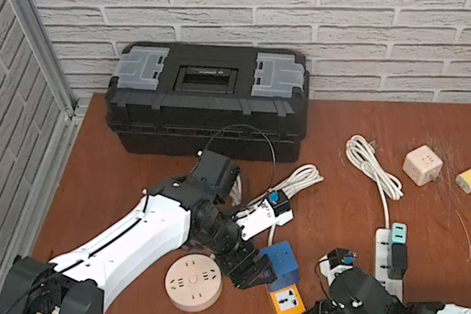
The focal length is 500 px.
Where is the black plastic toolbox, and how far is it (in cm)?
(228, 102), 99.8 cm
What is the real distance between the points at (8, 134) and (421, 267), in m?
0.861
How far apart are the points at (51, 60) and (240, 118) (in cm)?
48.4
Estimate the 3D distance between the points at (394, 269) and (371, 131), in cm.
39.0
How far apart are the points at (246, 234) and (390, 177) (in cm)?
40.0
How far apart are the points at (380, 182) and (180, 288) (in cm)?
45.4
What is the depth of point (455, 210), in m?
1.047
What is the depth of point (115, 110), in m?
1.015
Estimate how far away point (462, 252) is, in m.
0.985
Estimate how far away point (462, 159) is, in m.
1.140
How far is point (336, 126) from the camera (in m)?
1.200
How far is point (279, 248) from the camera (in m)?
0.892
